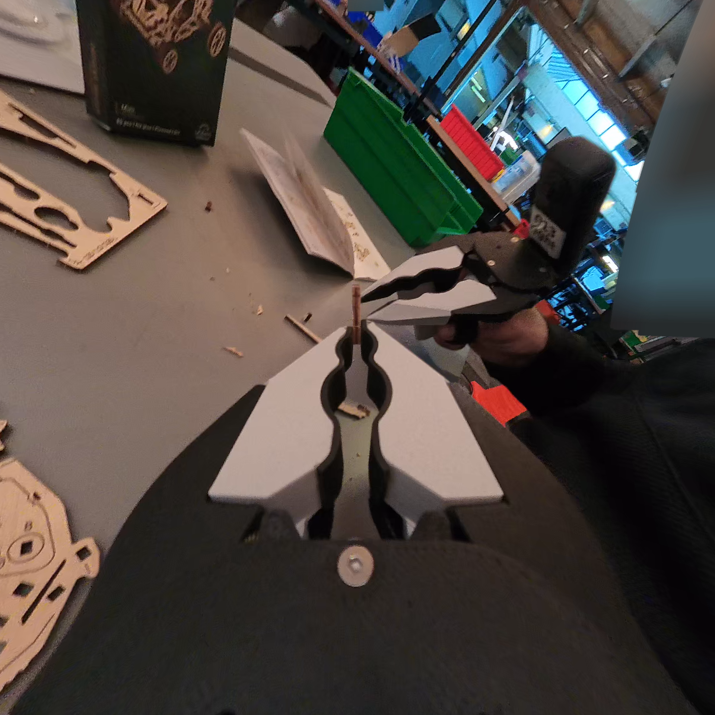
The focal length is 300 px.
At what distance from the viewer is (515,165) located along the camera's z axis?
1.57 meters

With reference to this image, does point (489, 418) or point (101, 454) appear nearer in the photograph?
point (489, 418)

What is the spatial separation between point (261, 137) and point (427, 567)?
0.47 metres

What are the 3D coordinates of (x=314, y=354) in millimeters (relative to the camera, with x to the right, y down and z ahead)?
(-16, -1, 109)

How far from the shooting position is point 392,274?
248mm

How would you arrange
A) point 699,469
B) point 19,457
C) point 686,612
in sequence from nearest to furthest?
point 19,457 → point 686,612 → point 699,469

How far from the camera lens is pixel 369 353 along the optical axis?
0.12 meters

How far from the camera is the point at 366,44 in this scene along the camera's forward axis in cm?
249.6

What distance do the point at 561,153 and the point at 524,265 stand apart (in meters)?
0.08

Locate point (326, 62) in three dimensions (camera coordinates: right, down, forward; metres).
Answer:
(-0.265, -2.544, 2.585)

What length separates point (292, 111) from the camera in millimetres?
507

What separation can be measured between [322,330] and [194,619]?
0.22 meters

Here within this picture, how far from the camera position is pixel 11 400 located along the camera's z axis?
117 millimetres

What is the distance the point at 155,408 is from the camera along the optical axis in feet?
0.48

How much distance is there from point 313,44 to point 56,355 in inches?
134.35

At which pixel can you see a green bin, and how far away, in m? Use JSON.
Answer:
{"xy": [394, 162], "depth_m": 0.485}

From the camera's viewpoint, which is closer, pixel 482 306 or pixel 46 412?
pixel 46 412

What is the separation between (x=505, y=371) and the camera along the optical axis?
0.33 meters
